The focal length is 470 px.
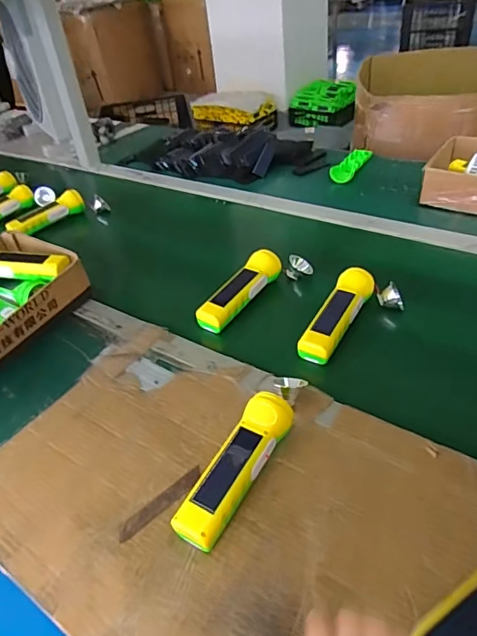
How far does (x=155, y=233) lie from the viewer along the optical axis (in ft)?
4.41

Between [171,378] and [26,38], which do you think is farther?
[26,38]

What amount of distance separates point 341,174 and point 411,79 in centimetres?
95.0

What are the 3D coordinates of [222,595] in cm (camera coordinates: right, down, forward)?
(-1.3, 23.9, 40.8)

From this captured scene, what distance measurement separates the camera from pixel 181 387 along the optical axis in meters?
0.61

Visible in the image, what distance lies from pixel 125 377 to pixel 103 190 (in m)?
0.80

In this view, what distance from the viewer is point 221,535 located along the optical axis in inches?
17.56

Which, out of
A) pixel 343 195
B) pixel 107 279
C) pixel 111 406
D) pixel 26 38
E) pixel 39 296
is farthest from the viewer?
pixel 107 279

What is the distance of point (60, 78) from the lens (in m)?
1.12

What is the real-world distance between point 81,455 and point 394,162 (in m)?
0.89

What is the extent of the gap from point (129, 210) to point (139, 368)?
2.606 ft

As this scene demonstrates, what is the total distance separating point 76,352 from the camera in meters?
0.67

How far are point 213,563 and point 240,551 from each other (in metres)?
0.03

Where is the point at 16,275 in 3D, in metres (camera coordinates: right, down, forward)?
(-0.341, -0.065, 0.730)

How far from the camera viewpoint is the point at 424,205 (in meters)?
0.91

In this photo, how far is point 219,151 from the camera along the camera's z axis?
3.562ft

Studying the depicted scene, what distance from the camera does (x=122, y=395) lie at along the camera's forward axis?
0.60m

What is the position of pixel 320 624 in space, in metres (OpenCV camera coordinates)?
(0.056, 0.210, 0.326)

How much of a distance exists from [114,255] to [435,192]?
916mm

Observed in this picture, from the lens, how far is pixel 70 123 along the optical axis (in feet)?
3.92

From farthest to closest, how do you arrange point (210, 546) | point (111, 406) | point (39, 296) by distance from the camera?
point (39, 296) → point (111, 406) → point (210, 546)

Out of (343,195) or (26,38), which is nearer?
(343,195)

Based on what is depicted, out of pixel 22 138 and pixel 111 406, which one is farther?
pixel 22 138
